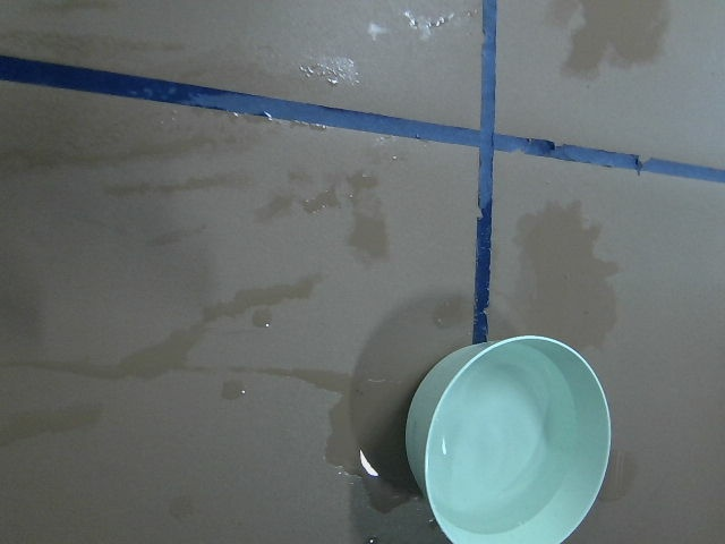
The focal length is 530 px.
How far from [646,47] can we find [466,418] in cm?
28.3

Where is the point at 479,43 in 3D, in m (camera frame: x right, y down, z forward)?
(0.069, -0.137, 0.311)

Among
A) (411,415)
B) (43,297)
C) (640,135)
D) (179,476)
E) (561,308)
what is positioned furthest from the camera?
(640,135)

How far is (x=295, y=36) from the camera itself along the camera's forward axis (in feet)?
0.881

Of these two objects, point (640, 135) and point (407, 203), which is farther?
point (640, 135)

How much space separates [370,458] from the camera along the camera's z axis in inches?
11.44

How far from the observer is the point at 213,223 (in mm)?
256

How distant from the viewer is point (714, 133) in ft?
1.286

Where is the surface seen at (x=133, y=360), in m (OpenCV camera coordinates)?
(-0.106, 0.040, 0.243)

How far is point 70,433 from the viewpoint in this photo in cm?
23.4

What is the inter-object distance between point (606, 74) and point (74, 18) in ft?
1.027

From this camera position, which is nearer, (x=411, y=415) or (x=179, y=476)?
(x=179, y=476)

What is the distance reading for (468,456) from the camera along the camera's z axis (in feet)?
0.997

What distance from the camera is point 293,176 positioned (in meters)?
0.270

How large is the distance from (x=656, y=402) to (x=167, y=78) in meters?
0.374

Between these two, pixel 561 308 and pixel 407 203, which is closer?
pixel 407 203

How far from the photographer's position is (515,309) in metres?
0.326

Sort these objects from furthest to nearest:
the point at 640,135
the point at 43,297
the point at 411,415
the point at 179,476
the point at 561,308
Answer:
the point at 640,135
the point at 561,308
the point at 411,415
the point at 179,476
the point at 43,297

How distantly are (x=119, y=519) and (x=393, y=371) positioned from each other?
0.152m

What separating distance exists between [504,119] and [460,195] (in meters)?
0.057

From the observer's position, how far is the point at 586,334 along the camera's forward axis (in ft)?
1.140

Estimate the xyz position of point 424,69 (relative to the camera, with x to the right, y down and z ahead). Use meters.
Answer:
(0.035, -0.116, 0.298)

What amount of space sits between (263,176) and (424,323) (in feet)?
0.396
